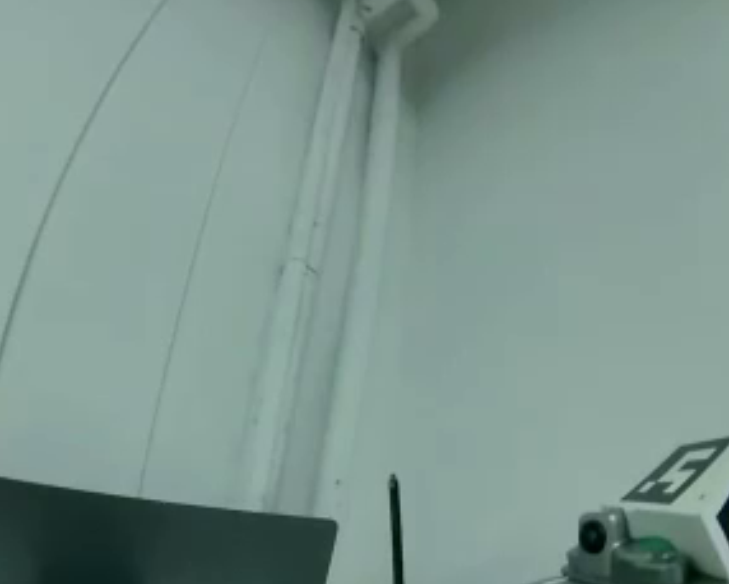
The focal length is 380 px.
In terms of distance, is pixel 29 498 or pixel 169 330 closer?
pixel 29 498

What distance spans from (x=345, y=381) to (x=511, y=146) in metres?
0.933

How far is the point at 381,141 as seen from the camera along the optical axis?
1.300 m

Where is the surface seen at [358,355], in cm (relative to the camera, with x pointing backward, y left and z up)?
(-95.4, 1.3, -15.4)

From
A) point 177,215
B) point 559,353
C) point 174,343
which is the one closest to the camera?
point 174,343

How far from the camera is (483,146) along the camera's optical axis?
1.369 m

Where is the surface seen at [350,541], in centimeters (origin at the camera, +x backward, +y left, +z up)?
(-82.7, 1.1, -61.3)

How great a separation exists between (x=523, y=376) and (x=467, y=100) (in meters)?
1.114

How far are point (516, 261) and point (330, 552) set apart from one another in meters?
0.877

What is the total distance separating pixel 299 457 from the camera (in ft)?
2.697

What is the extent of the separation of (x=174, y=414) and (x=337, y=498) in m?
0.412

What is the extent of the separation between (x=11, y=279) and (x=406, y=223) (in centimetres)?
113.5

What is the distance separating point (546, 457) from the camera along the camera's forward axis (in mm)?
778

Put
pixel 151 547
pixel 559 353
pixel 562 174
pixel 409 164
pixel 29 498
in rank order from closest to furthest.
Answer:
1. pixel 29 498
2. pixel 151 547
3. pixel 559 353
4. pixel 562 174
5. pixel 409 164

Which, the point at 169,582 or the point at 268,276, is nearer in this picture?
the point at 169,582

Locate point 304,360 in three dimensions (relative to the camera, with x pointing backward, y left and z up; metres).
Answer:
(-0.908, 0.140, -0.160)

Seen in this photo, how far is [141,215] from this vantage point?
2.384 feet

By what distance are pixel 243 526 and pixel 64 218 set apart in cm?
67.6

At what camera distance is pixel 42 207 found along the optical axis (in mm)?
586

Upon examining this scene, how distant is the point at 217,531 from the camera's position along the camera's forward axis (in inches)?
20.88

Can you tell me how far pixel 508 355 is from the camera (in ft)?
3.142

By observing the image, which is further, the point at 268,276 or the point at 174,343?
the point at 268,276

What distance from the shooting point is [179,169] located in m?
0.818
